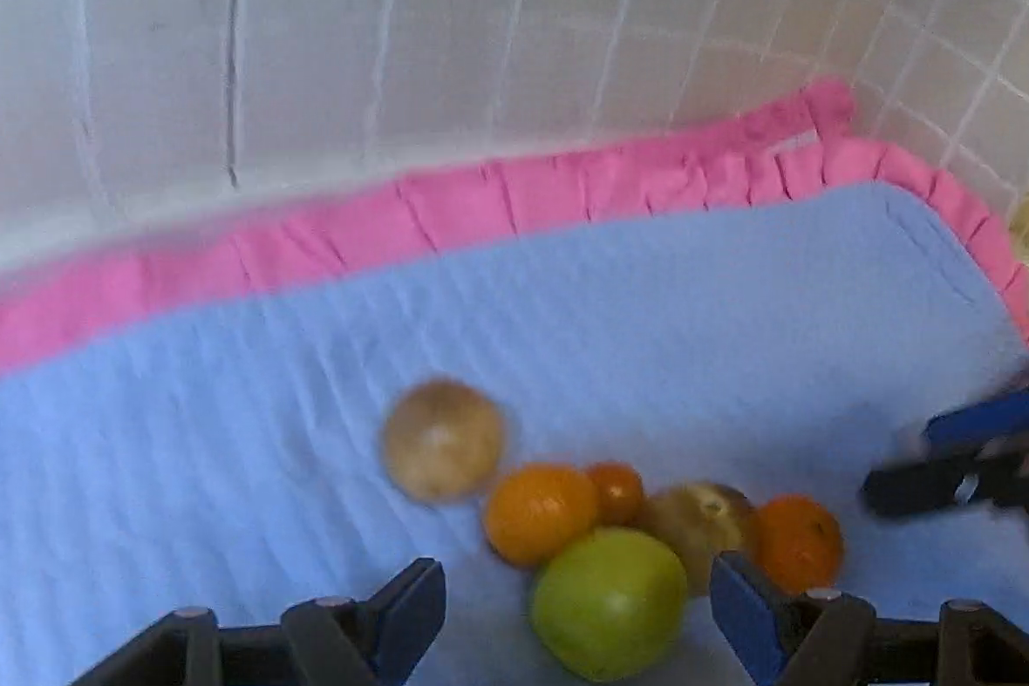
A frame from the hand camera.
Input: Can I get the width of the green apple?
Options: 4.8 cm | 7.9 cm
Output: 4.8 cm
